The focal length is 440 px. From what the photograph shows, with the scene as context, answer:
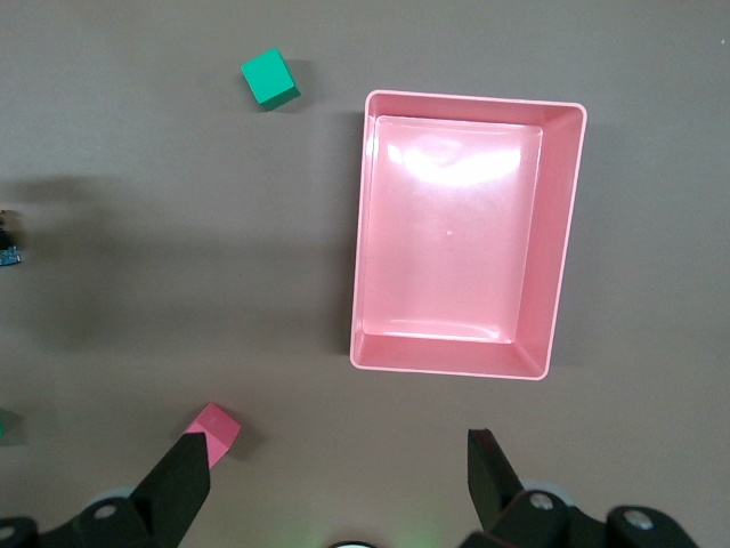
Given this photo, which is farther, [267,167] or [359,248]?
[267,167]

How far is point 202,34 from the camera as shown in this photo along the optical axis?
55.7cm

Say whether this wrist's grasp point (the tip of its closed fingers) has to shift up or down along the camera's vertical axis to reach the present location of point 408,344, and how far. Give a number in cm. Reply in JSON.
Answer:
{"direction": "down", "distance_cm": 3.4}

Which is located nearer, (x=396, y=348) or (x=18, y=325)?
(x=396, y=348)

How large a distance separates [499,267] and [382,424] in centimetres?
28.6

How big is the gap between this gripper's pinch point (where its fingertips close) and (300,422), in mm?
531

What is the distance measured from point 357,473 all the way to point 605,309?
1.433 feet

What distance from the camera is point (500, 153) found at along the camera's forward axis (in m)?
0.576

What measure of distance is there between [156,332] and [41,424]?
246 millimetres

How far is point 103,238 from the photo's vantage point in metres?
0.613

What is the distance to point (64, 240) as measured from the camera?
2.016 feet

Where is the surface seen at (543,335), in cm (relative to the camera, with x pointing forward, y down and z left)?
(54.4, 7.3, -21.8)

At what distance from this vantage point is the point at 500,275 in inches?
23.97

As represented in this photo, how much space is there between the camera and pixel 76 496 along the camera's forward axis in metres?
0.697

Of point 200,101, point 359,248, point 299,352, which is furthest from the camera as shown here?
point 299,352

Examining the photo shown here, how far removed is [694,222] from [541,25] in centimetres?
33.0

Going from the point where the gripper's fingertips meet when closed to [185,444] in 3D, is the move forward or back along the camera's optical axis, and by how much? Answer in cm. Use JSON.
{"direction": "back", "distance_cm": 2.6}

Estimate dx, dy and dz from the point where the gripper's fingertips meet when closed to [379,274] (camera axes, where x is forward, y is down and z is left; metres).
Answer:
(0.451, -0.061, -0.027)

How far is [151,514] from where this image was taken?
0.113 m

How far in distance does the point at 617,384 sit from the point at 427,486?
1.058ft

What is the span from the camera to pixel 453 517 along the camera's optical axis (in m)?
0.688

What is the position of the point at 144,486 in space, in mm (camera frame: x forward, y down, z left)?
(116, 56, 59)

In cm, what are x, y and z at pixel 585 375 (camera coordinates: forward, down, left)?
(63.6, 14.4, -31.6)

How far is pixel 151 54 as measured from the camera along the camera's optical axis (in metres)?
0.564

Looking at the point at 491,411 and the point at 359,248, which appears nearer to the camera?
the point at 359,248

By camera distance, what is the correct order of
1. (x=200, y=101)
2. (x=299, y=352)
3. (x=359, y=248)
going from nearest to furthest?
(x=359, y=248), (x=200, y=101), (x=299, y=352)

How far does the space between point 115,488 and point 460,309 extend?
0.607m
